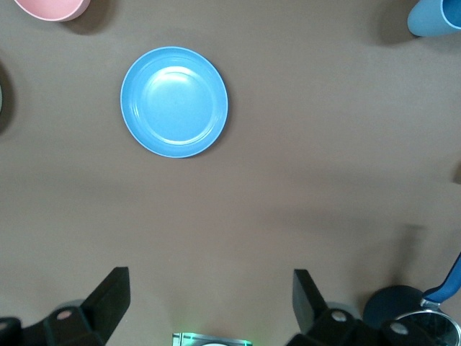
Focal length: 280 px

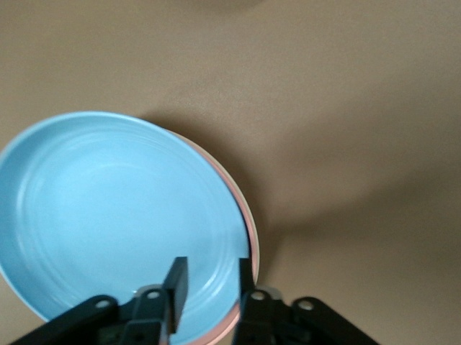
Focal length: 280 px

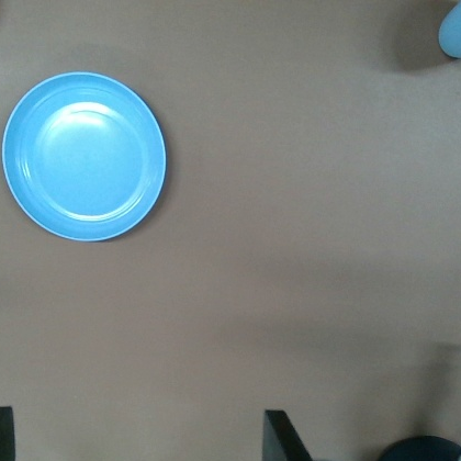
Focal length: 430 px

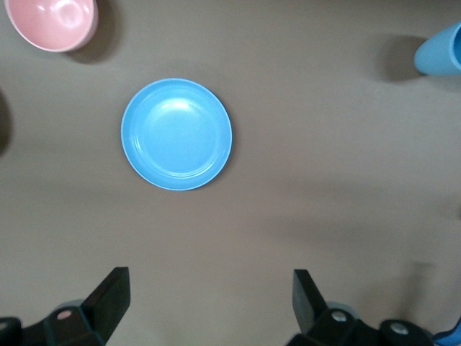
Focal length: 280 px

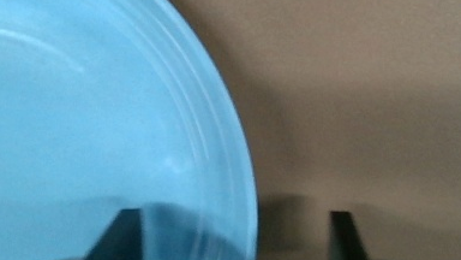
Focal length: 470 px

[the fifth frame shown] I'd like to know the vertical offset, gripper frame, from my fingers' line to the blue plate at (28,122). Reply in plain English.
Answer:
That's 41 mm up, gripper frame.
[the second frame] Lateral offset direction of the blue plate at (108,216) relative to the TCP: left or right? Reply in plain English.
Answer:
Confirmed: left.
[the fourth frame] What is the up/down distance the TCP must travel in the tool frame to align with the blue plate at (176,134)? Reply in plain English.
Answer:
Move 91 mm up.
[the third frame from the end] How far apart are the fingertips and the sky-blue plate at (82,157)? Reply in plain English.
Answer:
422 mm from the fingertips.
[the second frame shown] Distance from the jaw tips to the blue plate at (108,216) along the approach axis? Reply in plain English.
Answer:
76 mm from the fingertips.
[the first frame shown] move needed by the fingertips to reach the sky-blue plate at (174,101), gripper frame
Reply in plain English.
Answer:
The fingertips need to go 94 mm left, 154 mm up and 381 mm forward.
